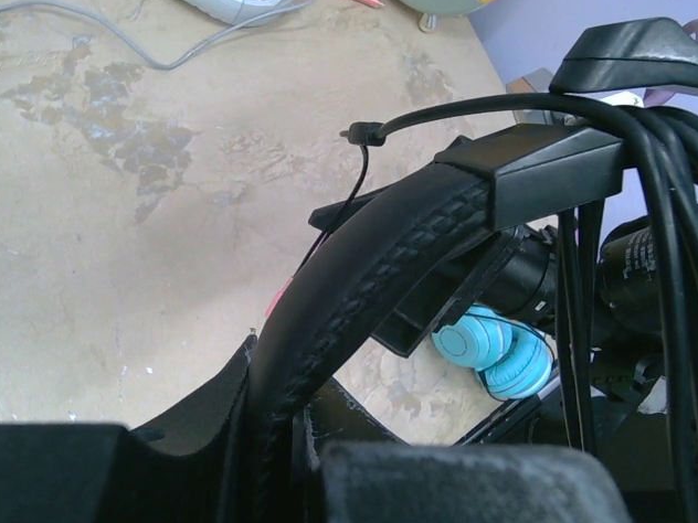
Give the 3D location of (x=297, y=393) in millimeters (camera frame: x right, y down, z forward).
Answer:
(-9, 23, 83)

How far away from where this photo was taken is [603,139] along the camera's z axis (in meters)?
0.09

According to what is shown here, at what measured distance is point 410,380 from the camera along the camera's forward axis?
540 mm

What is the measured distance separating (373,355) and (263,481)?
44.8cm

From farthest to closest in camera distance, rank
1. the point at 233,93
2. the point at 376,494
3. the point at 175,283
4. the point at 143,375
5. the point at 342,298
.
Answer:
1. the point at 233,93
2. the point at 175,283
3. the point at 143,375
4. the point at 342,298
5. the point at 376,494

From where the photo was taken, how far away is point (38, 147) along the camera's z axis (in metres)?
0.41

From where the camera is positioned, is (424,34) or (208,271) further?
(424,34)

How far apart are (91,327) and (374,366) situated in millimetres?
290

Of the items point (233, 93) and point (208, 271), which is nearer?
point (208, 271)

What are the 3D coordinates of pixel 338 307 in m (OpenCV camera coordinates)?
(-0.002, 0.008, 0.081)

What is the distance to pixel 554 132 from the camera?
89 mm

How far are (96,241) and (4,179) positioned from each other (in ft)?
0.31

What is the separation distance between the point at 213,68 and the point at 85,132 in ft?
0.52

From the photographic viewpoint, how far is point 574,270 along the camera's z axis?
120 millimetres

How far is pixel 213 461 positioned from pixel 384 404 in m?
0.48

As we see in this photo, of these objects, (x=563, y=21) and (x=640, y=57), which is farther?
(x=563, y=21)

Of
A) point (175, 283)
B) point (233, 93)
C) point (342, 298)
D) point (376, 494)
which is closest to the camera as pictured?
point (376, 494)

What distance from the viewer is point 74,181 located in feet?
1.38

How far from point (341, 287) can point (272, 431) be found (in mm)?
28

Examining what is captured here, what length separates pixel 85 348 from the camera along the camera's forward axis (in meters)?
0.40

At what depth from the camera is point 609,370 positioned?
31.8cm

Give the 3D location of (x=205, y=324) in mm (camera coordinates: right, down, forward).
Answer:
(-139, 62, 449)

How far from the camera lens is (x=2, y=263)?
38.0 cm
